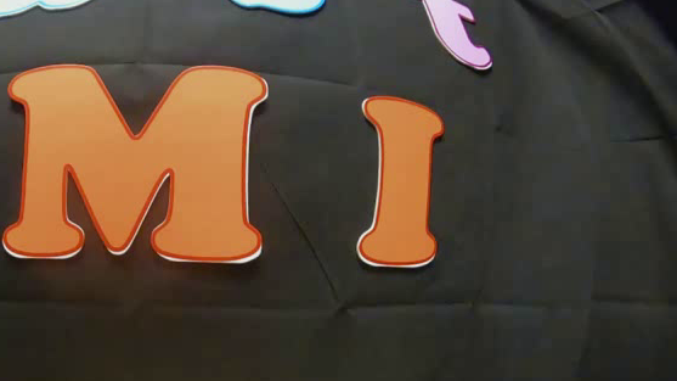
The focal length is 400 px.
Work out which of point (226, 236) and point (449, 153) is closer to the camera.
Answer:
Point (226, 236)
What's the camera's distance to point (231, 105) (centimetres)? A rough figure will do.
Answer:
55 cm
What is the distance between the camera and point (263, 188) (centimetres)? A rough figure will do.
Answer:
56 cm
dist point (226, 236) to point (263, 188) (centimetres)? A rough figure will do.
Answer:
10 cm
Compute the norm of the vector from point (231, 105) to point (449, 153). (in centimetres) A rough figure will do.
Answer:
40 cm
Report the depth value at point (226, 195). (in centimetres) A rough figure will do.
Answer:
53 cm
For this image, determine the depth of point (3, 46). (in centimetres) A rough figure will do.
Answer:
43 cm
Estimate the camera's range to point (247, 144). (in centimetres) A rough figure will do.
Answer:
56 cm
